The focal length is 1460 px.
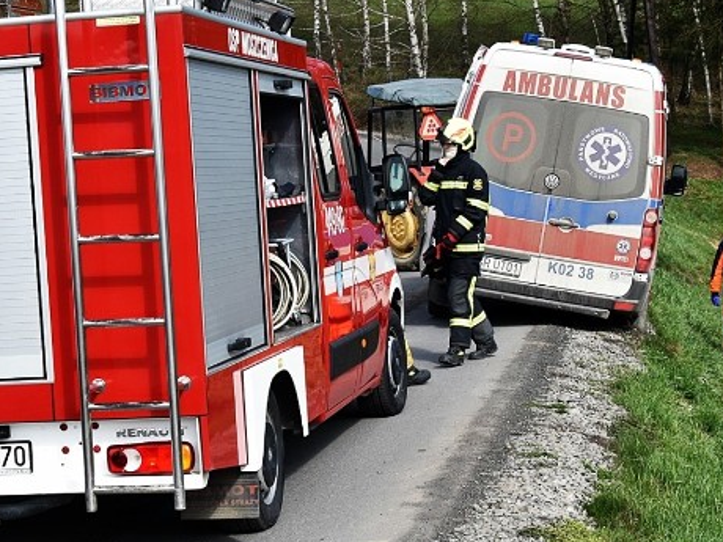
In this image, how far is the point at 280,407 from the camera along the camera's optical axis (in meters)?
8.08

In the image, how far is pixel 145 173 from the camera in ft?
21.3

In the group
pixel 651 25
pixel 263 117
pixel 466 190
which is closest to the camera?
pixel 263 117

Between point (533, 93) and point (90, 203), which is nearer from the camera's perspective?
point (90, 203)

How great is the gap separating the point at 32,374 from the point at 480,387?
5707 mm

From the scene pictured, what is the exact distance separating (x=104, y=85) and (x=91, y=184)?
0.44 m

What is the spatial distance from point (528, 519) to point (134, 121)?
2976mm

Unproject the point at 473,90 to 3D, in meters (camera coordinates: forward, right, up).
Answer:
(14.81, 1.14, 1.83)

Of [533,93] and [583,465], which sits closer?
[583,465]

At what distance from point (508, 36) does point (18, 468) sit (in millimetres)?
45084

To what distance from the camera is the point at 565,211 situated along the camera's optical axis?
1469 centimetres

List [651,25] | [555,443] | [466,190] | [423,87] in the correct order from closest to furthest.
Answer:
[555,443] < [466,190] < [423,87] < [651,25]

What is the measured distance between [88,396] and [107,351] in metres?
0.22

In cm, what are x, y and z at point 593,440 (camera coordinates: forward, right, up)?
(988, 156, -114)

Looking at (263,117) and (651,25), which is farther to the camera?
(651,25)

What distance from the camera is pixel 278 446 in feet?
25.6

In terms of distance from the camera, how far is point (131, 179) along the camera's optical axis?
21.3ft

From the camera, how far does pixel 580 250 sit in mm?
14732

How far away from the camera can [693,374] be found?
44.4 ft

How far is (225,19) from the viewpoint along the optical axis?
7131 mm

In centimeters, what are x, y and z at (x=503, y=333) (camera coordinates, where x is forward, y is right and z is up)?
(1503, 146, -64)

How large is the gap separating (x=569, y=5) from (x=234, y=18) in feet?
143

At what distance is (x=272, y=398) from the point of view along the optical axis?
7.79m
